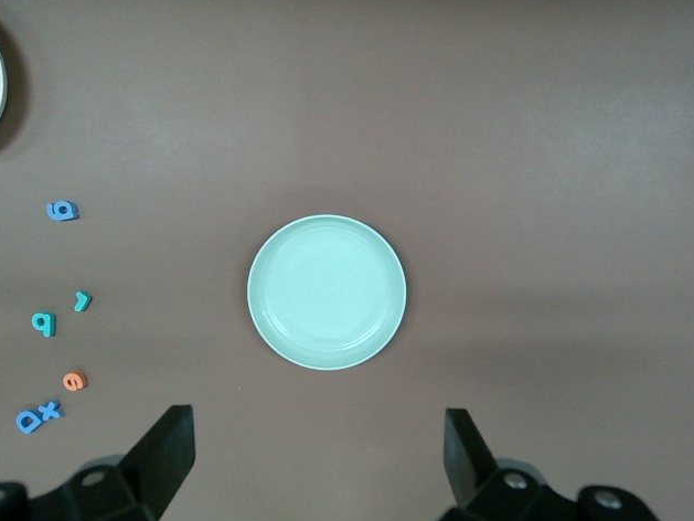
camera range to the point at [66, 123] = 21.2 inches
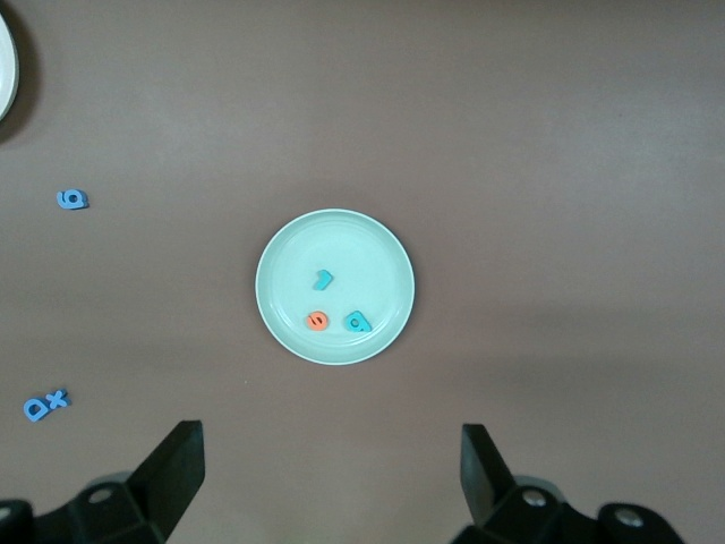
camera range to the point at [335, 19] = 20.6 inches
